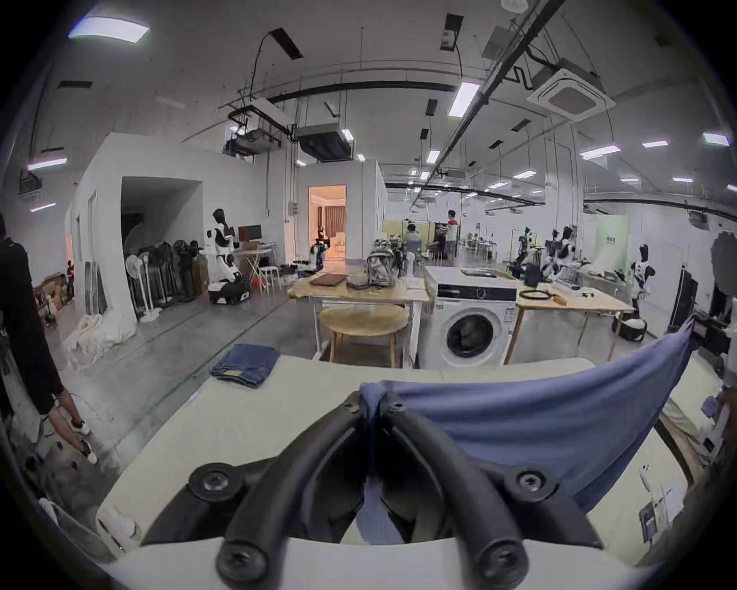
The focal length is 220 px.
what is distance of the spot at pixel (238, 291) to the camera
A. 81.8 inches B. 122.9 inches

B

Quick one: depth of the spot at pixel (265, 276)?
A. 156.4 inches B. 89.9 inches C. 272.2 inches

A

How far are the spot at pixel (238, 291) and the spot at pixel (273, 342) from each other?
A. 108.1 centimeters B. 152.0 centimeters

B

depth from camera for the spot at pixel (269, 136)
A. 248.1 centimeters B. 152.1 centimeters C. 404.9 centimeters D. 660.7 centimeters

C

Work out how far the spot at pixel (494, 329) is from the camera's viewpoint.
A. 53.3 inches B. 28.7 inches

A

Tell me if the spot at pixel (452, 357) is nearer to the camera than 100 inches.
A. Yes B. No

A

